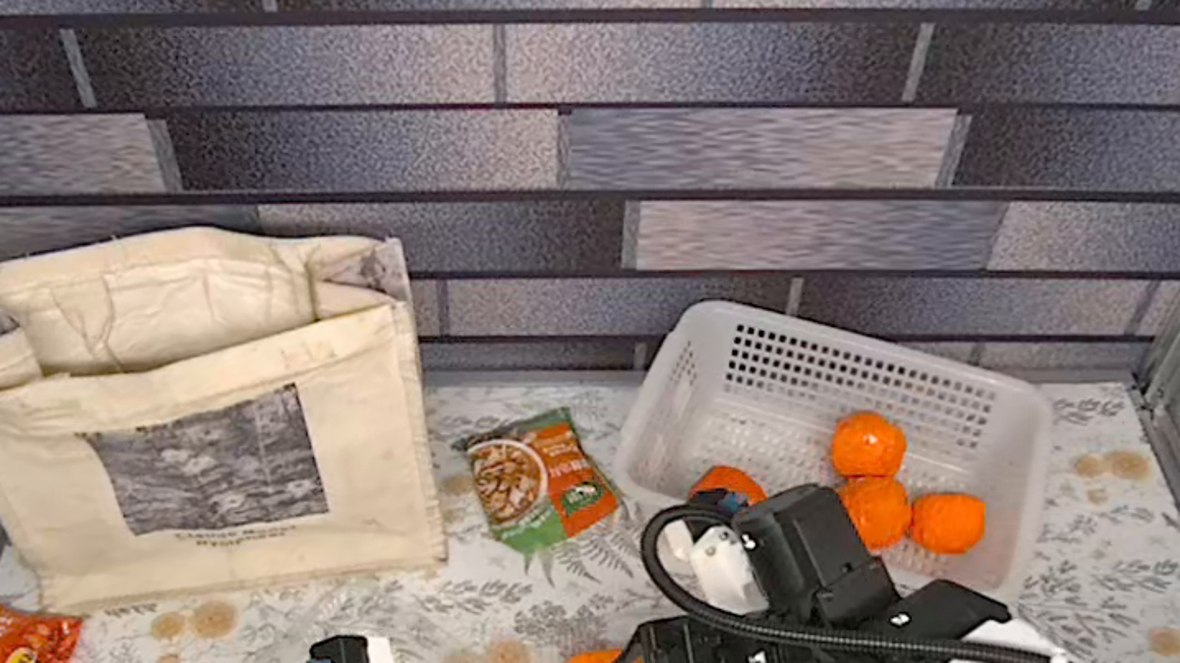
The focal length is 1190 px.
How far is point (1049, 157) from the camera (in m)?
1.091
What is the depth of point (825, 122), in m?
1.058
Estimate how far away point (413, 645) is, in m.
1.043
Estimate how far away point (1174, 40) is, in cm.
99.7
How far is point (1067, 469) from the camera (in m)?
1.167
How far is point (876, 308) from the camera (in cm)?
122.1
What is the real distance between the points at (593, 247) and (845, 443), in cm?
30.6
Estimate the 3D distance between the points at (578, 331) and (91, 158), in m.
0.492
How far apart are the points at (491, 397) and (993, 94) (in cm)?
54.4
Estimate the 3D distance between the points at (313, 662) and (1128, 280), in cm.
91.0
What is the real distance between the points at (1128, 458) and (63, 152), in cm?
104.5
